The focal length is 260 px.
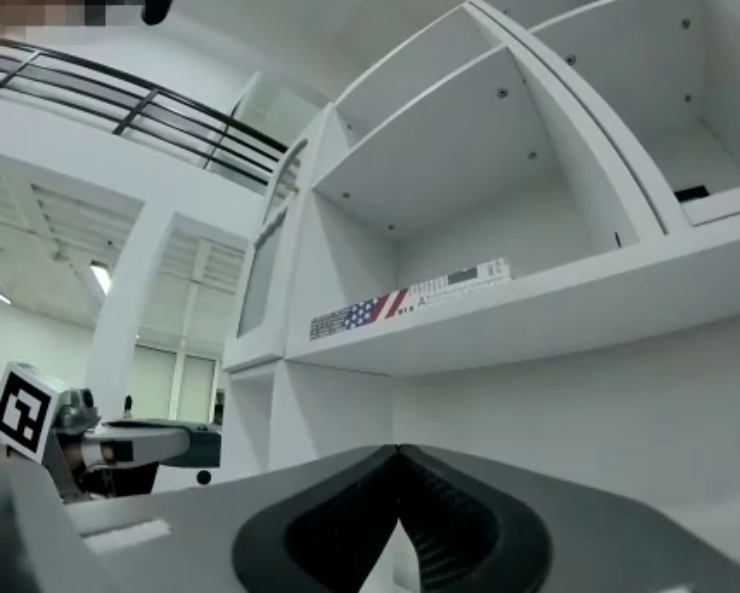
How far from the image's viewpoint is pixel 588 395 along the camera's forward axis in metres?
0.275

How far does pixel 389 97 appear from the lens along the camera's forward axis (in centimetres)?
59.4

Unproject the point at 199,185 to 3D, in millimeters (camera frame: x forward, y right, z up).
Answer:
(1824, -1346, 869)

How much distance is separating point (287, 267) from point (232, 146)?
2908 mm

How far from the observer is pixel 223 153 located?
2.391m

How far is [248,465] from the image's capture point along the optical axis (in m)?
0.488

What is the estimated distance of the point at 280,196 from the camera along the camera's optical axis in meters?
0.650

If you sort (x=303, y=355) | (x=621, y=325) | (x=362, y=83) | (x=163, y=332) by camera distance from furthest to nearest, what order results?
1. (x=163, y=332)
2. (x=362, y=83)
3. (x=303, y=355)
4. (x=621, y=325)

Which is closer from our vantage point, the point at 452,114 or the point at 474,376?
the point at 452,114

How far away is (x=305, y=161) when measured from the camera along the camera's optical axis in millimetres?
551

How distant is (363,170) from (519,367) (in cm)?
43.0

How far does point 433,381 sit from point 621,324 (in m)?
0.340

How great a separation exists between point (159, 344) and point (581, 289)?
747.2 centimetres

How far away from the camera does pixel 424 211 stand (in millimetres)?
532

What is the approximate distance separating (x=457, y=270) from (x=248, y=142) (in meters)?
2.995

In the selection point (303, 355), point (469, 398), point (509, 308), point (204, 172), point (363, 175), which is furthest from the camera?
point (204, 172)

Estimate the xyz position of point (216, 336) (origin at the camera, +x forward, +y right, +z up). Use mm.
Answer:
(4634, -2916, -723)

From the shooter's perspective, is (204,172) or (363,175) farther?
(204,172)

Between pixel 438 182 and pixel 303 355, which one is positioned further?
pixel 438 182

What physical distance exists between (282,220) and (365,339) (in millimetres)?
414

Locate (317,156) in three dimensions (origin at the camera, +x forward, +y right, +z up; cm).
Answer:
(52.0, -11.5, 29.6)

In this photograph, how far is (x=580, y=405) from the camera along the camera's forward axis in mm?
280

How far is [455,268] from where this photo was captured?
480 millimetres
